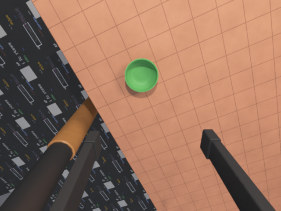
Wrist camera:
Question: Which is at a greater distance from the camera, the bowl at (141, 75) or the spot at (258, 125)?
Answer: spot at (258, 125)

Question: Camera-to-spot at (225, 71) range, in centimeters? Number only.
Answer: 42.8

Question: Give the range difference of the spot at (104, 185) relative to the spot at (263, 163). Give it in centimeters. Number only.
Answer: 99.6

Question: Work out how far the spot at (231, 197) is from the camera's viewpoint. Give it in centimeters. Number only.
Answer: 63.9

